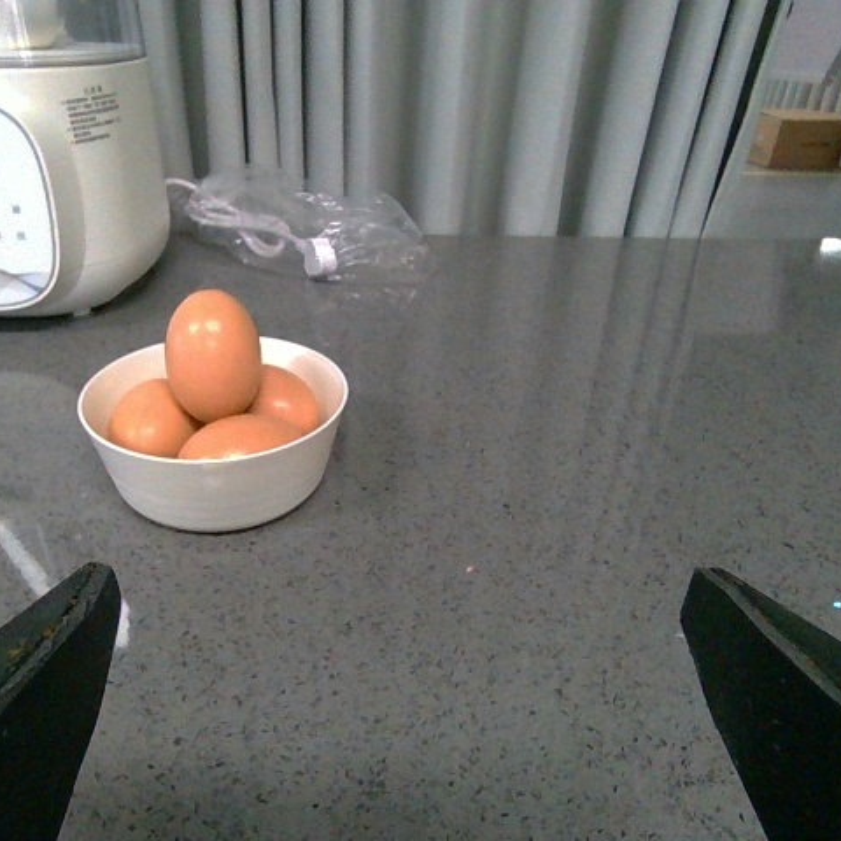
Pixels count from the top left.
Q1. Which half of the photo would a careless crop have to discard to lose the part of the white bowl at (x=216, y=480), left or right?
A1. left

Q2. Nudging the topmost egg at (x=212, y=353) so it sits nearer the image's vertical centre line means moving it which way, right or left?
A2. right

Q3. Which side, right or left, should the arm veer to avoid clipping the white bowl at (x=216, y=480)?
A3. right

